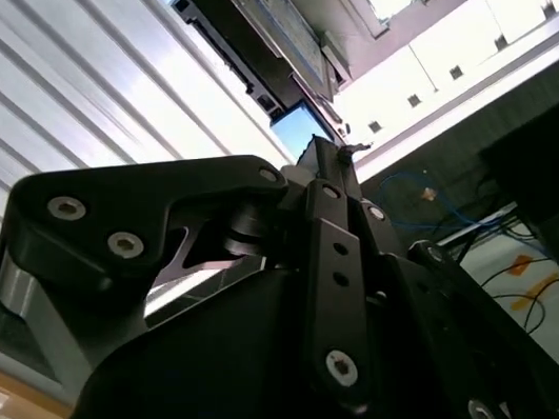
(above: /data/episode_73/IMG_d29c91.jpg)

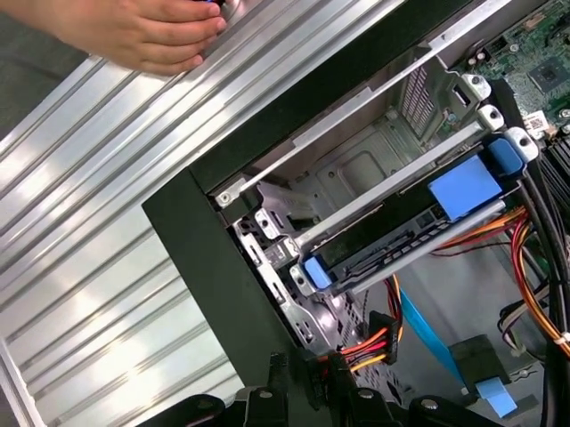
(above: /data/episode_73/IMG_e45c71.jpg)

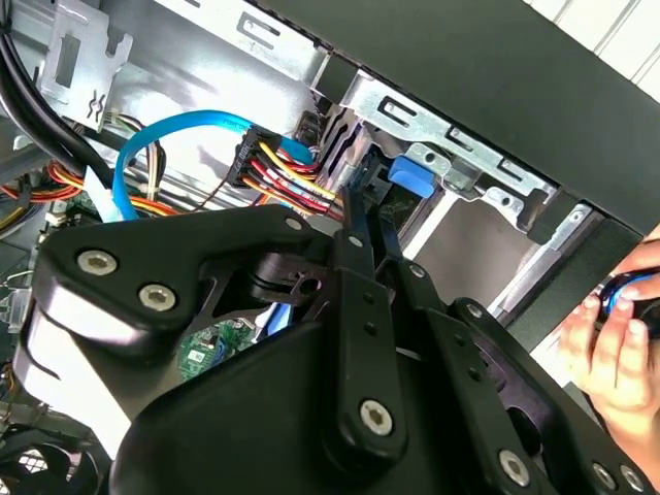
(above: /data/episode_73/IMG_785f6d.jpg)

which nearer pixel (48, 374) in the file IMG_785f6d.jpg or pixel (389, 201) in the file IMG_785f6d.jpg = Pixel (48, 374) in the file IMG_785f6d.jpg.
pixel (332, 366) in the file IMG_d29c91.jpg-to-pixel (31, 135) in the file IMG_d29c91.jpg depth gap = 12.4 inches.
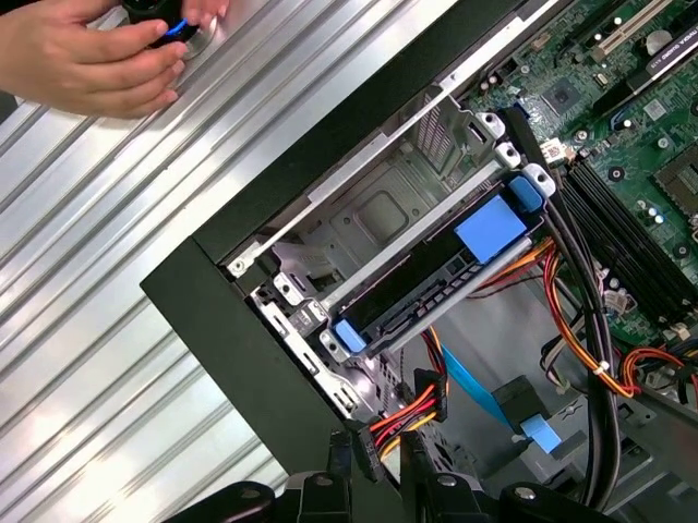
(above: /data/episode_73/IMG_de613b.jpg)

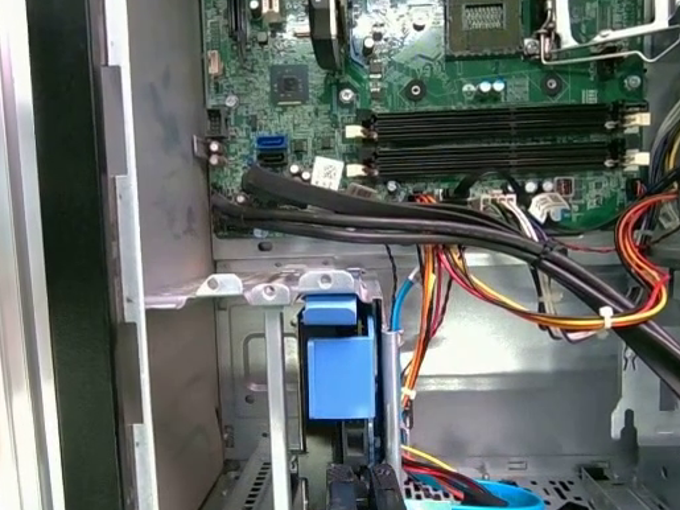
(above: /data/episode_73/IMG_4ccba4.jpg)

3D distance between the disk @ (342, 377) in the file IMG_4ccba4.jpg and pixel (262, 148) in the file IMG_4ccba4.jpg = 6.7 inches.
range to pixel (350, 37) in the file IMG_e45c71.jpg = 13.2 inches.
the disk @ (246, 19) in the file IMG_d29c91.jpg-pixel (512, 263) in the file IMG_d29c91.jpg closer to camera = The disk @ (246, 19) in the file IMG_d29c91.jpg.
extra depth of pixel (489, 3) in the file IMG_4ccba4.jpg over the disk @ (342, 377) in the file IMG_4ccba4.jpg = 5.0 inches.
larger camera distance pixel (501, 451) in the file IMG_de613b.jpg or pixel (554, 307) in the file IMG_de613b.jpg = Pixel (501, 451) in the file IMG_de613b.jpg.
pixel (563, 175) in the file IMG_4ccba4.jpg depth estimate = 11.7 inches.
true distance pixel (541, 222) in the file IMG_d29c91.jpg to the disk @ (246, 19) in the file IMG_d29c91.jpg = 39.9 inches.
